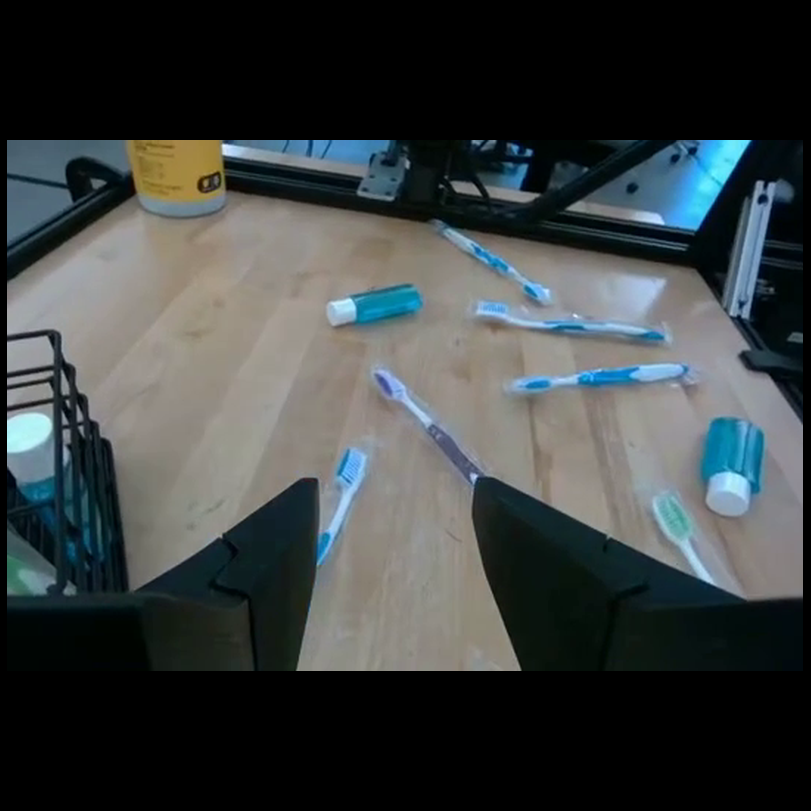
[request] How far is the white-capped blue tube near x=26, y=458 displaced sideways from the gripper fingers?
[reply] left by 0.142 m
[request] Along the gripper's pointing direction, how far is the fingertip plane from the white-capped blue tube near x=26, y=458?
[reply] 0.077 m
